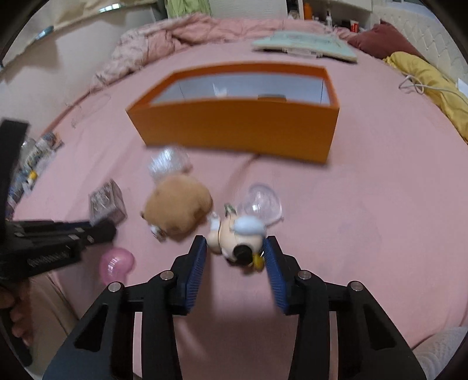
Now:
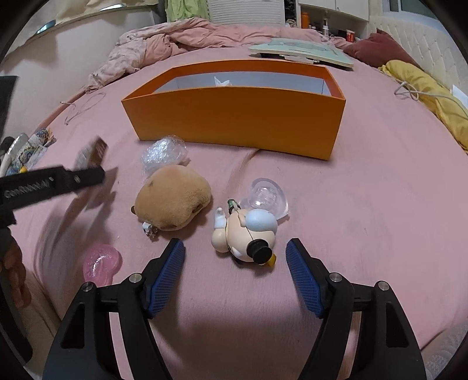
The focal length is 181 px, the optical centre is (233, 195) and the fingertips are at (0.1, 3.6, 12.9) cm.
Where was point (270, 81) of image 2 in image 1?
[270, 83]
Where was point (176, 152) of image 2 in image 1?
[179, 162]
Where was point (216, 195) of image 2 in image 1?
[216, 199]
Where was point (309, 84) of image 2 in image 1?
[308, 86]
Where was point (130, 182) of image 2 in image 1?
[138, 188]
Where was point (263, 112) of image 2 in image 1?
[259, 122]
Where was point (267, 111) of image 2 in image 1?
[264, 121]
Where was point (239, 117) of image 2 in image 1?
[237, 126]
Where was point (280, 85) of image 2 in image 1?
[279, 88]
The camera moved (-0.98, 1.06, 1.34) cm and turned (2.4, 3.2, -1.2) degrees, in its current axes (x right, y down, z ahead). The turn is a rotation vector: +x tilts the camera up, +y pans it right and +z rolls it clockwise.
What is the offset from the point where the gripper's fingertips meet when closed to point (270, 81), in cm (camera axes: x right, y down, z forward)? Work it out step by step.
Match in image 1: (270, 83)
Lens distortion: too large to triangulate
Estimated depth ≈ 21.6 cm
Right of the camera ≈ 5.2 cm
Down from the camera ≈ -16.3 cm
Offset = (right, down, depth) − fingertips = (5.2, -16.3, 21.6) − (0.1, 3.6, 12.9) = (5.1, -19.9, 8.7) cm
Between the fingers? no
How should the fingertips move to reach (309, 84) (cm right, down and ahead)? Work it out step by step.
Match in image 1: (308, 86)
Lens distortion: too large to triangulate
Estimated depth ≈ 20.0 cm
Right of the camera ≈ 10.5 cm
Down from the camera ≈ -15.5 cm
Offset = (right, down, depth) − fingertips = (10.5, -15.5, 20.0) − (0.1, 3.6, 12.9) = (10.4, -19.1, 7.1) cm
Between the fingers? no
